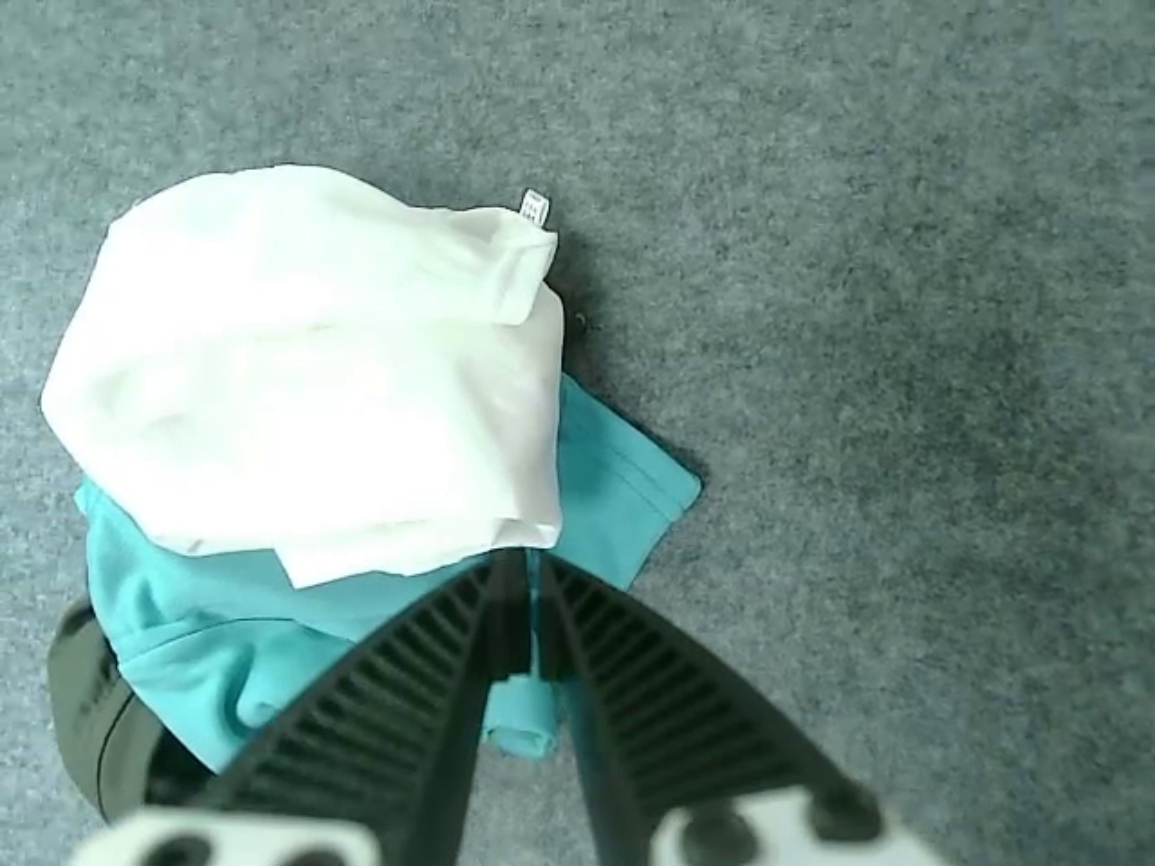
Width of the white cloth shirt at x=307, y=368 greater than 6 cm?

Yes

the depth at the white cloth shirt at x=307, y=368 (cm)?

22.7

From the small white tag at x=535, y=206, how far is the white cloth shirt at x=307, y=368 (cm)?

10.2

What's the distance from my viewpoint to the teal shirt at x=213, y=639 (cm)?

24.8

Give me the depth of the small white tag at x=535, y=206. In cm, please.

28.3

